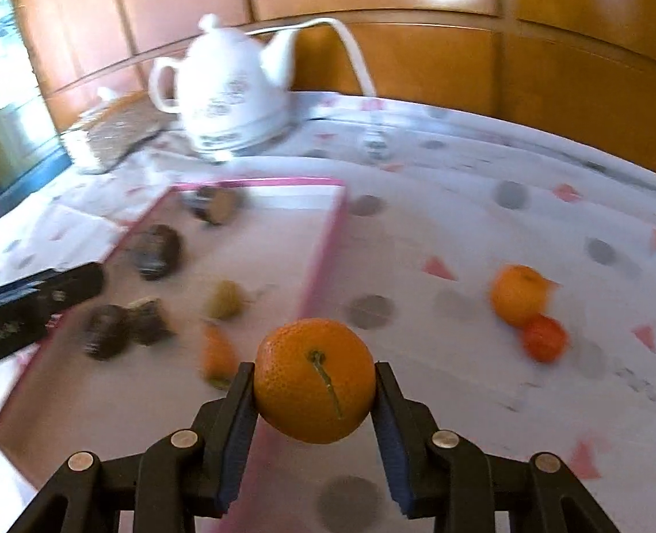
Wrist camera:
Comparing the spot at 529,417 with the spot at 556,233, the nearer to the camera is the spot at 529,417.
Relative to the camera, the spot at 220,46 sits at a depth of 36.3 cm.
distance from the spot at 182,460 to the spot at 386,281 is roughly 19.5 cm
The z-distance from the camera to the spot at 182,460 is 6.5 cm.
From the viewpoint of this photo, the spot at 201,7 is 48.2 cm away.
